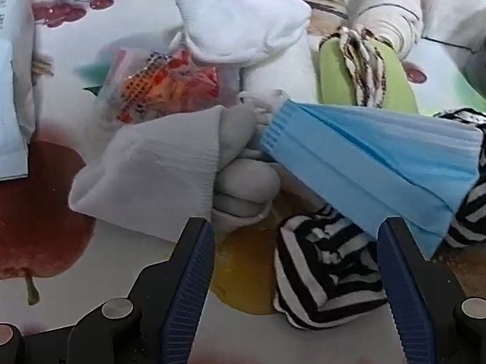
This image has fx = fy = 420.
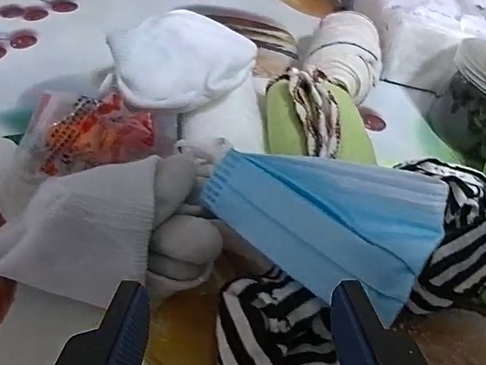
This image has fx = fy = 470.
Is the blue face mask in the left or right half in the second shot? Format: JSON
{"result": "right"}
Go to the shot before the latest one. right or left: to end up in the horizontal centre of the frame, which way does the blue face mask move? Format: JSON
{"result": "left"}
